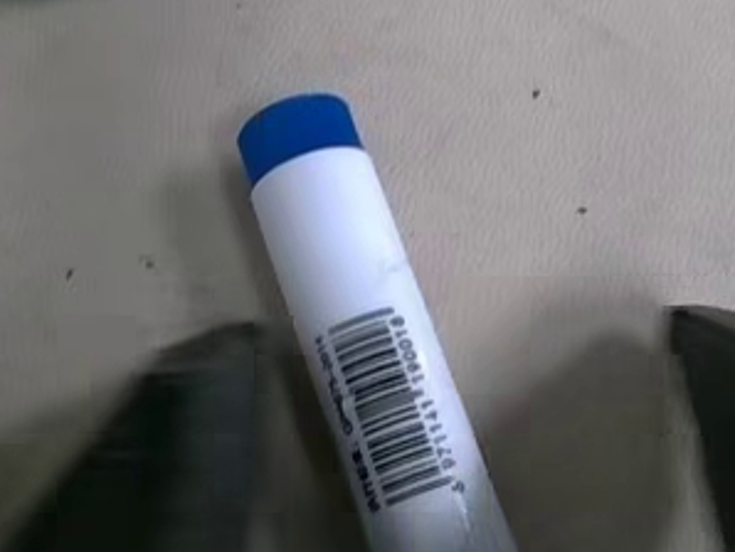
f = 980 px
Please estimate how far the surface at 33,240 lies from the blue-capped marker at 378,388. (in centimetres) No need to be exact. Around 5 cm.
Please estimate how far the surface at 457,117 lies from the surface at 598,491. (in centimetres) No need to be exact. Around 5 cm.
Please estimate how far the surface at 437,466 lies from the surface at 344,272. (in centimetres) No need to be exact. Around 2 cm.
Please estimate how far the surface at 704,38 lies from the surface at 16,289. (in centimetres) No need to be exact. Around 9 cm.
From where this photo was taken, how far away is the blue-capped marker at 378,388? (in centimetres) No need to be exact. Close to 9 cm.
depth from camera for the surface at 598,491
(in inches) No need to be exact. It's about 4 in away.
